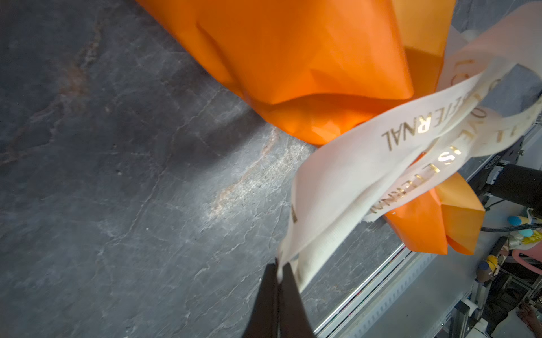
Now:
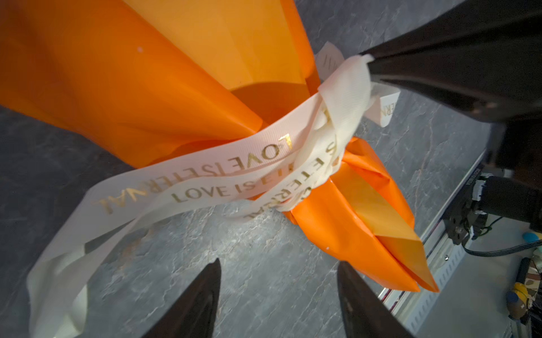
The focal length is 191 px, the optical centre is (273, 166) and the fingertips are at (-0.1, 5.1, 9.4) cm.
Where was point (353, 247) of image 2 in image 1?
[417, 213]
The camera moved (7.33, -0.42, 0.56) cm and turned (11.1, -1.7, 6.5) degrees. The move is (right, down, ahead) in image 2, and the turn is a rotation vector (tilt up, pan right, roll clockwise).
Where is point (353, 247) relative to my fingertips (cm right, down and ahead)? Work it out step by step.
Match in image 1: (417, 213)
Lens distortion: small
Without the rotation = (417, 213) rotated by (-11.1, 1.7, -6.5) degrees = (443, 237)
Shift in x = 443 − 353 = 90 px
Pixels from centre = 443 − 273 = 170 px
Depth = (focal length × move right − pixels from centre × move ahead) / shift = (191 × 7.33 − 170 × 0.56) / 90 = (1400.03 − 95.2) / 90 = 1304.83 / 90 = 14.5 cm
Right of the camera ≈ 6.0 cm
Down from the camera ≈ 5.7 cm
Offset = (right, down, depth) − fingertips = (6.0, 5.7, 14.5) − (-0.1, 5.1, 9.4) = (6.1, 0.6, 5.1) cm
If I closed now, would that point be between the fingertips? no
